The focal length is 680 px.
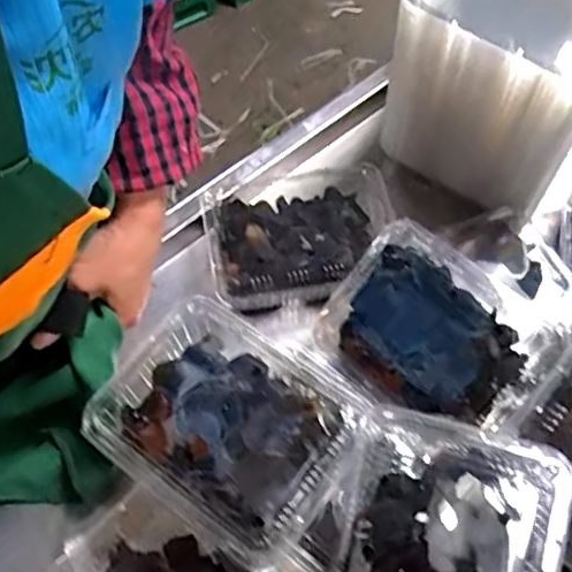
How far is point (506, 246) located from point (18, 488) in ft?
1.567

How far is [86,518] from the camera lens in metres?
0.543

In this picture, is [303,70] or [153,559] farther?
[303,70]

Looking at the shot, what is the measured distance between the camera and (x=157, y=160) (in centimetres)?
49.6

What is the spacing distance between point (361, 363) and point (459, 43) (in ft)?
0.866

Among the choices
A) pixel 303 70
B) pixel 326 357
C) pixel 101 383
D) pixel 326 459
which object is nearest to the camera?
pixel 326 459

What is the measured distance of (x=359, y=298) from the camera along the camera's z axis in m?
0.580

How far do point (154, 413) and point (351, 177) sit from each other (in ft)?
1.027

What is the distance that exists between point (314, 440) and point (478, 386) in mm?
141

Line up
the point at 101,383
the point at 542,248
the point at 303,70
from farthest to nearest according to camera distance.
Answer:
1. the point at 303,70
2. the point at 542,248
3. the point at 101,383

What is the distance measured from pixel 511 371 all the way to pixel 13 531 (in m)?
0.412

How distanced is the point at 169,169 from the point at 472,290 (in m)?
0.251

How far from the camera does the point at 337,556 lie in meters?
0.440

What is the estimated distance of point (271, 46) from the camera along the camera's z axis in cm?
192.7

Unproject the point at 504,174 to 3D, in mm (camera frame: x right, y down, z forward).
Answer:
(189, -96, 592)

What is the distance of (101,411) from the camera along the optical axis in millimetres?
486

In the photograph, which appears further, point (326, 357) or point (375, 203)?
point (375, 203)

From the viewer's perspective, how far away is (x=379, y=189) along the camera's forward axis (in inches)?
26.49

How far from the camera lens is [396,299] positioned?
56.1 cm

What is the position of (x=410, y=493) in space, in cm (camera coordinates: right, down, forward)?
(8.1, 13.5, 44.3)

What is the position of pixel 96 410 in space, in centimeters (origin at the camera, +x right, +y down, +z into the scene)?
(-13.6, 8.9, 48.6)

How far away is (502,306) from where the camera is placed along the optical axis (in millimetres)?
533
